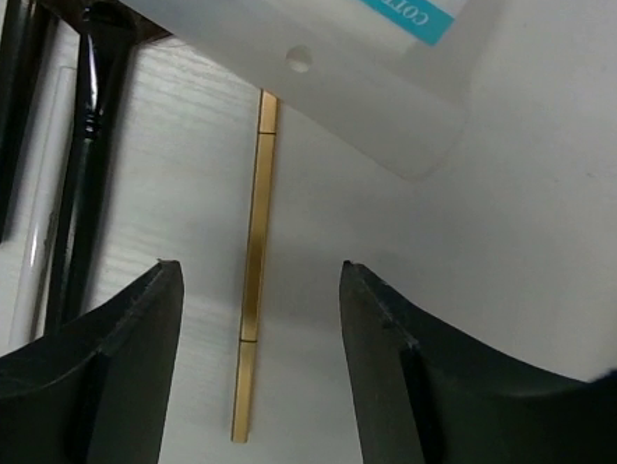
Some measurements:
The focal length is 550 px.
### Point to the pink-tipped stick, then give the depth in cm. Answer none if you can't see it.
none

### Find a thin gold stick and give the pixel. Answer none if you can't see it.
(257, 270)

